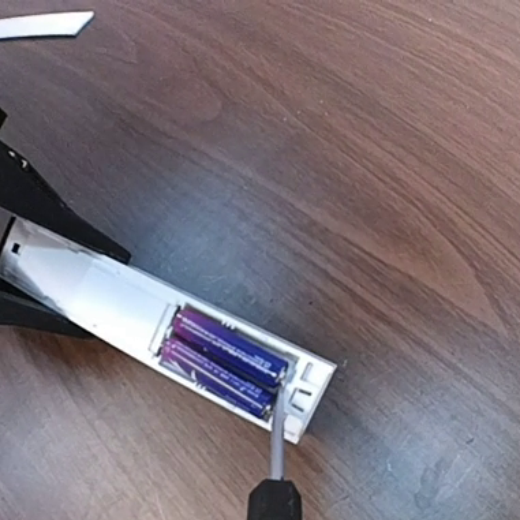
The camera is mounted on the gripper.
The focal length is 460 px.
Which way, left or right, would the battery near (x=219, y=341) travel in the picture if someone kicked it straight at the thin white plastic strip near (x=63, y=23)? left
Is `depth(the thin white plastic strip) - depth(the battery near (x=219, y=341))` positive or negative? positive
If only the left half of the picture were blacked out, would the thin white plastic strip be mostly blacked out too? yes
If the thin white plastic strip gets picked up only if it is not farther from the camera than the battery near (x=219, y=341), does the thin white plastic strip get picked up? no
